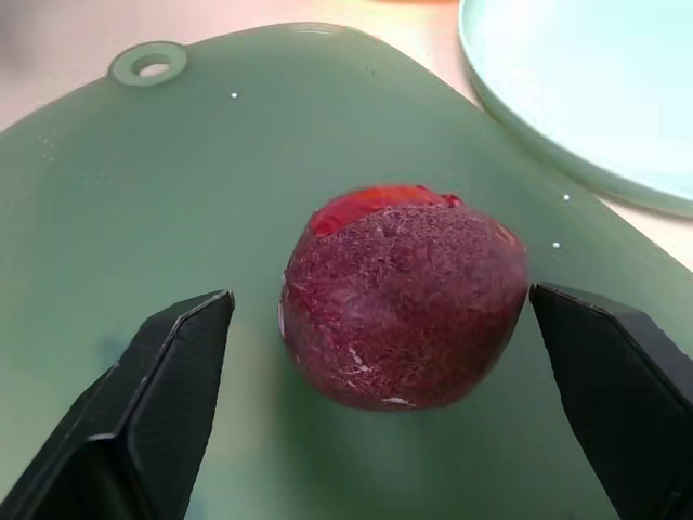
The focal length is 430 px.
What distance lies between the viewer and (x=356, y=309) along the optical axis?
0.282 feet

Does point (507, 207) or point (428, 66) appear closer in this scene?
point (507, 207)

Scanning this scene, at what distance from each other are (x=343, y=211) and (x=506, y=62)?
0.475ft

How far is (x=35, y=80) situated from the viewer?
0.20 m

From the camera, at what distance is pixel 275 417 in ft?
0.38

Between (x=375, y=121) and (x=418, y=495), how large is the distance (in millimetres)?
138

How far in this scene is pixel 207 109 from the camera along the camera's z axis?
7.29 inches

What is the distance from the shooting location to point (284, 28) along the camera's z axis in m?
0.21

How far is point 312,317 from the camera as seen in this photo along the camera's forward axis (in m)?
0.09

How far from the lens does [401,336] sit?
3.34 inches

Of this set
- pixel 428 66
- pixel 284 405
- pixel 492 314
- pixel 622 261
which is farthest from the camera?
pixel 428 66

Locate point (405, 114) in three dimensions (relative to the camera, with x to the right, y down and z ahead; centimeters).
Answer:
(2.7, -6.2, 18.2)

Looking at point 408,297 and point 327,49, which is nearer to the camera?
point 408,297

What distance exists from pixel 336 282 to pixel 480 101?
137 millimetres

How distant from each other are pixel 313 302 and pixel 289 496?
0.179 ft

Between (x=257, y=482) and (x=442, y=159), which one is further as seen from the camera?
(x=442, y=159)

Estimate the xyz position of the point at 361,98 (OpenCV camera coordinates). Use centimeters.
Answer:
(0.9, -7.1, 18.8)

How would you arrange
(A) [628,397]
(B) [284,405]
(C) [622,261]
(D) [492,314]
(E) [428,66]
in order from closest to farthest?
(A) [628,397] < (D) [492,314] < (B) [284,405] < (C) [622,261] < (E) [428,66]

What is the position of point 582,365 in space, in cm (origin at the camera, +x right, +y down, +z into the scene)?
(4.5, 2.0, 8.0)

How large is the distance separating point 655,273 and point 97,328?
0.610ft

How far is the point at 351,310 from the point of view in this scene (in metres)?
0.09

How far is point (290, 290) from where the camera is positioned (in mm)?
96

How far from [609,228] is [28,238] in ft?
0.69
